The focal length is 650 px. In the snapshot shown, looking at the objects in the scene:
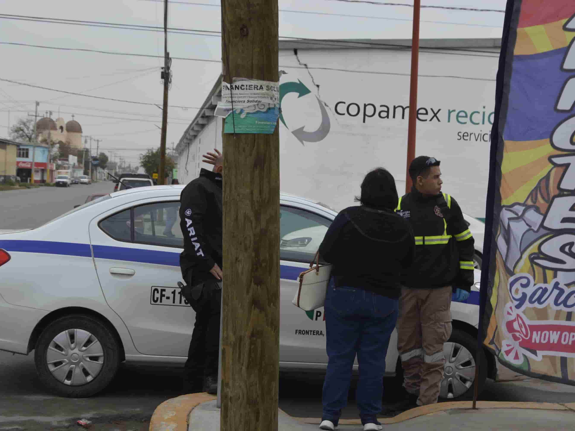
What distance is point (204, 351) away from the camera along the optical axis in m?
5.22

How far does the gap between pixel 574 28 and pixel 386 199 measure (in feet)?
5.06

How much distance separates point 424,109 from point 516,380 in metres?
15.5

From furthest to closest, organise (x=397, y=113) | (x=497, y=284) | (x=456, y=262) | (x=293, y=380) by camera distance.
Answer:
1. (x=397, y=113)
2. (x=293, y=380)
3. (x=456, y=262)
4. (x=497, y=284)

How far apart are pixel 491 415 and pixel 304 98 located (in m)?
16.5

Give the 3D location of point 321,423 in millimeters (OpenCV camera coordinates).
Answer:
(227, 1371, 4311)

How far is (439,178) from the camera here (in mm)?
5035

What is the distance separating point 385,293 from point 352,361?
0.52 m

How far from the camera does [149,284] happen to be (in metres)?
5.33

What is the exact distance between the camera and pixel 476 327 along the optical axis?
5464 mm

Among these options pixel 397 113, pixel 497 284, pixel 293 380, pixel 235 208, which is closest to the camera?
pixel 235 208

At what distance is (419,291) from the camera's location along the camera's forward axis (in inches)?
196

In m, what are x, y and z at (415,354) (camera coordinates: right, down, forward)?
(1.00, 1.09, 5.12)

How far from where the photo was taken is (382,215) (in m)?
4.35

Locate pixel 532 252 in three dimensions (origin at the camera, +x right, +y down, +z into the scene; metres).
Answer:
(1.54, 0.24, 4.14)

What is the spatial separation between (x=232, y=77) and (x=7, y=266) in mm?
3222

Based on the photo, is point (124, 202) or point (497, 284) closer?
point (497, 284)

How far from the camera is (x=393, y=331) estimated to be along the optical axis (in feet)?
16.5

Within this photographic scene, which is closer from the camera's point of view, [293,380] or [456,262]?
[456,262]

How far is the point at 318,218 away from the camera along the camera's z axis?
569cm

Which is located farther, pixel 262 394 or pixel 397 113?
pixel 397 113

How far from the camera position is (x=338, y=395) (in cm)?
431

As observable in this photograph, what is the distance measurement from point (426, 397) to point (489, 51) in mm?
17775
